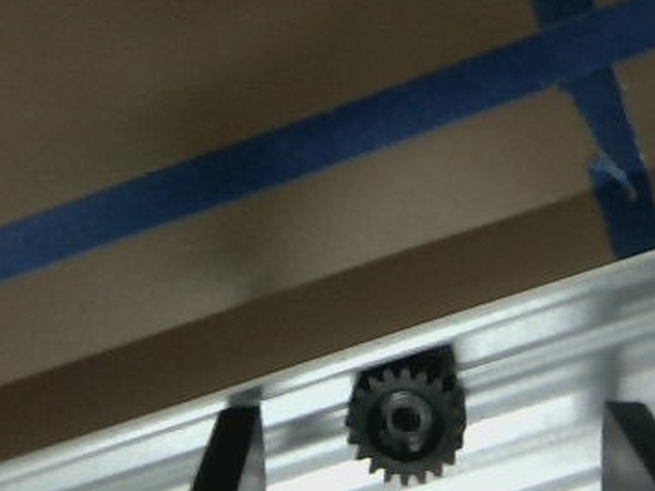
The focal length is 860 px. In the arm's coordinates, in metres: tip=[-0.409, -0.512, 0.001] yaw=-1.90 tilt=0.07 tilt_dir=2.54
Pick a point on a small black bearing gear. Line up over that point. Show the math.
Small black bearing gear: at (406, 410)
Where the gripper would land: (430, 447)
Error right in the picture ≈ -0.005 m
Error up in the picture ≈ 0.010 m
Picture right, in the arm's axes = (cos(yaw), sin(yaw)) = (cos(-1.90), sin(-1.90)) = (-0.323, -0.946)
Picture up, in the arm's axes = (-sin(yaw), cos(yaw)) = (0.946, -0.323)
Move = error right · picture right + error up · picture up = -0.005 · (-0.323, -0.946) + 0.010 · (0.946, -0.323) = (0.011, 0.001) m
Target = tip + move = (-0.409, -0.512) + (0.011, 0.001) = (-0.398, -0.511) m
Length of the move = √(0.011² + 0.001²) = 0.011 m
Lined up already (within 0.02 m)? 0.011 < 0.02, so yes
